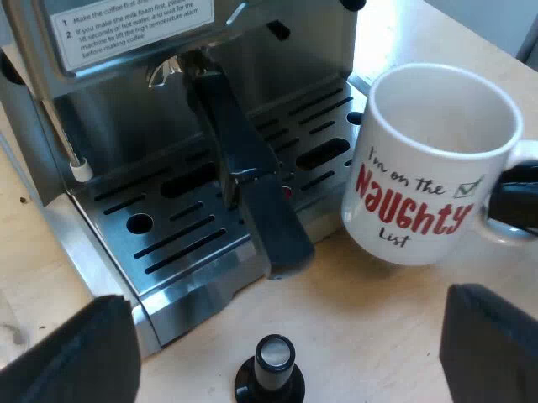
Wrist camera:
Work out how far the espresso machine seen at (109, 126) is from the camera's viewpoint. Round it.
36 cm

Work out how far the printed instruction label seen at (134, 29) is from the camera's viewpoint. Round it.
21 cm

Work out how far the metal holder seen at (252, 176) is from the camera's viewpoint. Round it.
23 cm

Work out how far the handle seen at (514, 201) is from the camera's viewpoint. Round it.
30 cm

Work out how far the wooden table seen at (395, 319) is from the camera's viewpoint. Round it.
41 cm

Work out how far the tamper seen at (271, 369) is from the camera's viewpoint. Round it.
30 cm

